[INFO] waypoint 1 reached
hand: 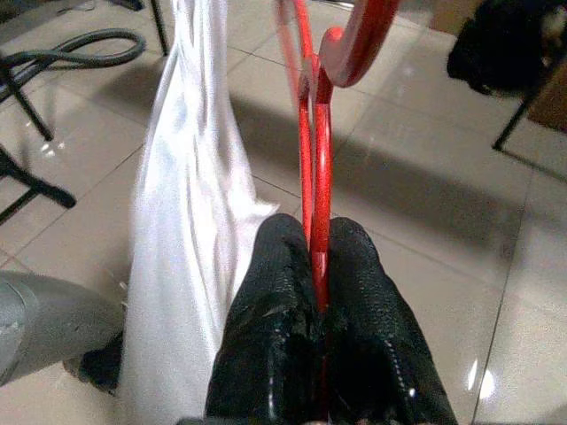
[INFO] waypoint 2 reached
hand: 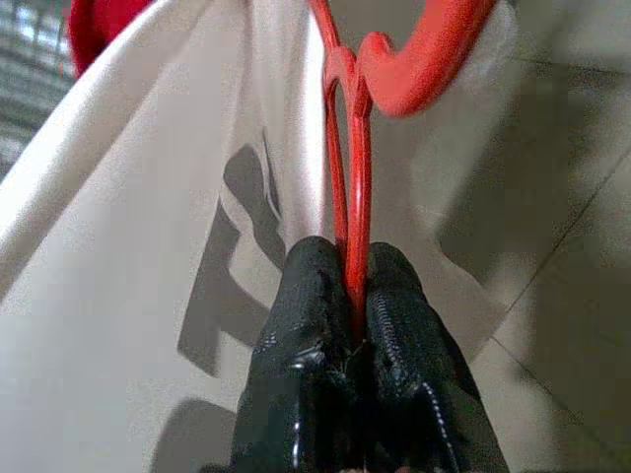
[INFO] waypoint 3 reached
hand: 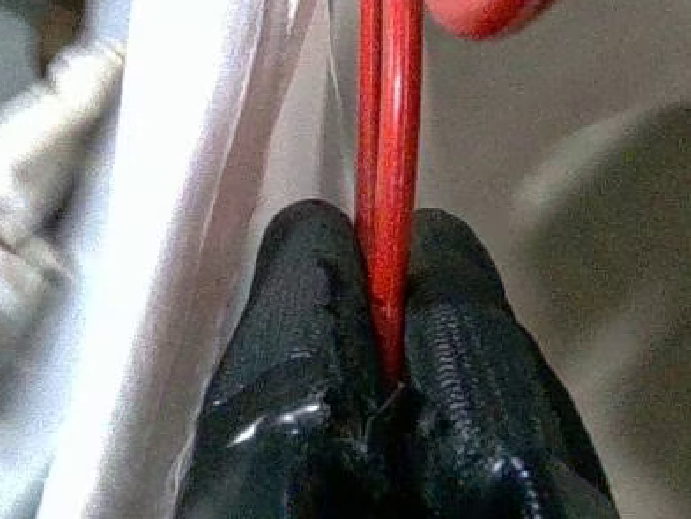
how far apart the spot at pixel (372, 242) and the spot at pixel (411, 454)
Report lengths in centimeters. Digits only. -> 2.1
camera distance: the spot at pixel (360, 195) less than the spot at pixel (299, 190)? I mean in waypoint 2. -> yes
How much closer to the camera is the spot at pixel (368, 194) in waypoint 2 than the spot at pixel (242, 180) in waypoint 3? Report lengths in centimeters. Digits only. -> 2.4
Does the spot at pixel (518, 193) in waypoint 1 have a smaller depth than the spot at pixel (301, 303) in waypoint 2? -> no
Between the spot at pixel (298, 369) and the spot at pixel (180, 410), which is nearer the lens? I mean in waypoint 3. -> spot at pixel (298, 369)
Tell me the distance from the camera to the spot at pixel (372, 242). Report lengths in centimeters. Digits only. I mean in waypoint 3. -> 7.3
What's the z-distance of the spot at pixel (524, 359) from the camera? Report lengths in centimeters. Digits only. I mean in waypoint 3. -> 6.4
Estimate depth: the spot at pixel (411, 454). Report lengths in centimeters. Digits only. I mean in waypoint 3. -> 6.3
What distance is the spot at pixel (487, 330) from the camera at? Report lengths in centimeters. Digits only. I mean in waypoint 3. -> 6.6
